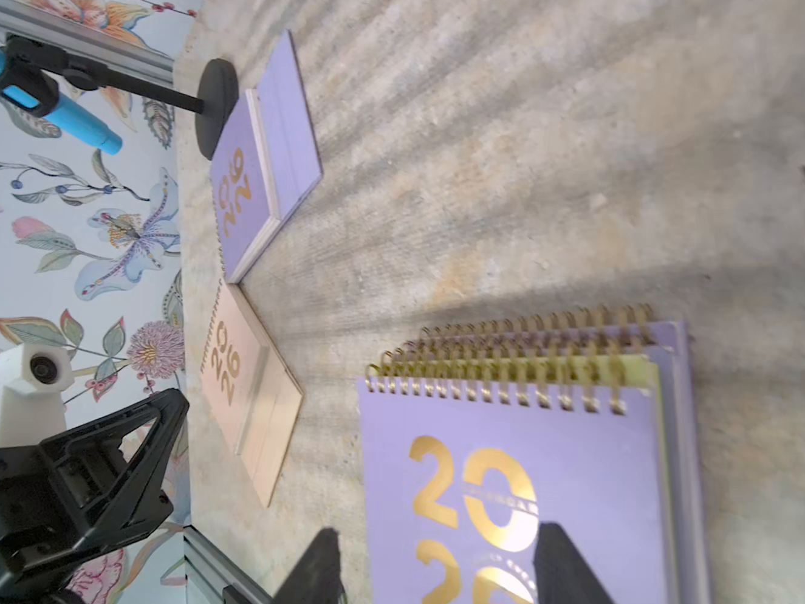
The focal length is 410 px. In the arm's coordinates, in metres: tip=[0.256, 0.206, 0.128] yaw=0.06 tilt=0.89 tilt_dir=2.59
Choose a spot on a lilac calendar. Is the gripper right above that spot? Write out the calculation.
Lilac calendar: pixel (471, 468)
Going straight down, the gripper lands at: (565, 484)
Error right in the image ≈ -0.041 m
Error up in the image ≈ -0.005 m (measured parallel to the ground, though from here the point appears above the landing spot)
Image right, in the arm's axes = (cos(yaw), sin(yaw)) = (cos(0.06), sin(0.06)) = (0.998, 0.060)
Image up, in the arm's axes = (-sin(yaw), cos(yaw)) = (-0.060, 0.998)
Move = error right × image right + error up × image up = -0.041 × (0.998, 0.060) + (-0.005) × (-0.060, 0.998) = (-0.041, -0.007) m
Target = tip + move = (0.256, 0.206) + (-0.041, -0.007) = (0.215, 0.199) m
Distance to move = √((-0.041)² + (-0.007)²) = 0.042 m
Lined up (within 0.02 m)? 0.042 ≥ 0.02, so no
